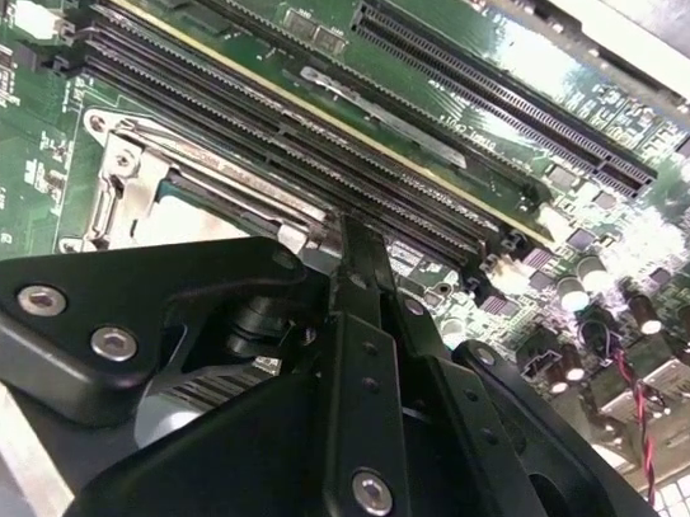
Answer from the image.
deeper of point 108,83 and point 360,10	point 108,83
estimated depth of point 627,424	181 millimetres
point 121,417 distance from viewpoint	68 millimetres
